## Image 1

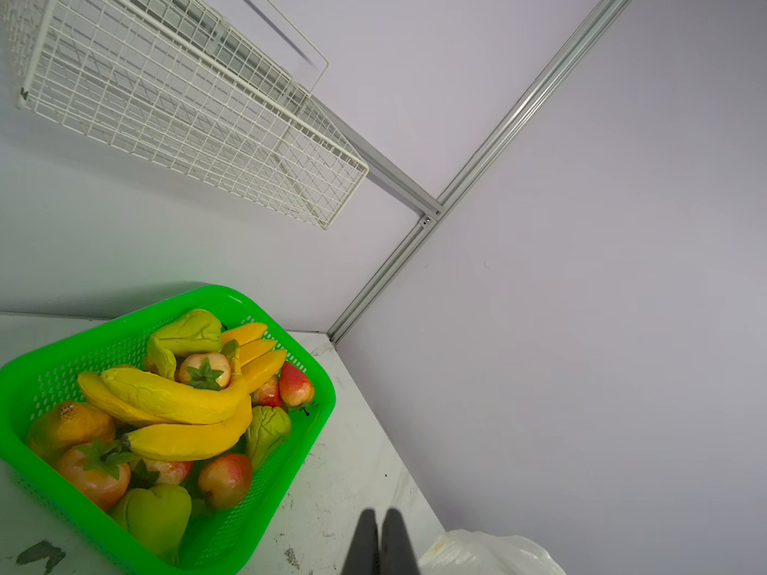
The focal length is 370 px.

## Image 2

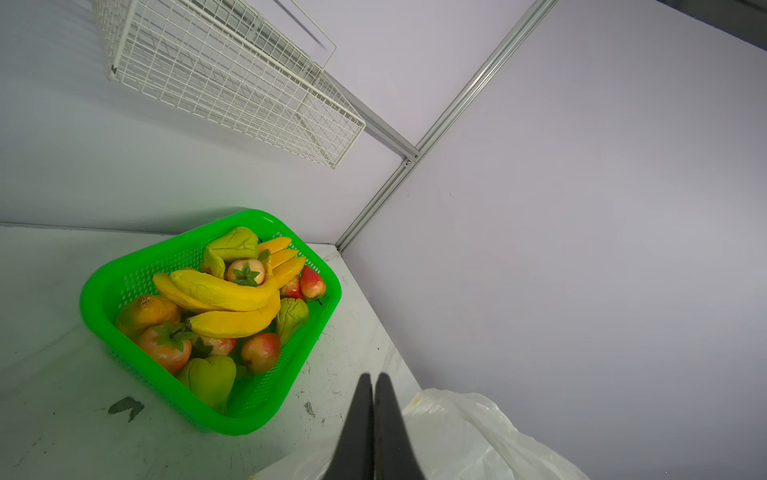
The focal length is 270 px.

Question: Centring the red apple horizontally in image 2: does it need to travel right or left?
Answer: right

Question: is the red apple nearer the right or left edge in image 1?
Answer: left

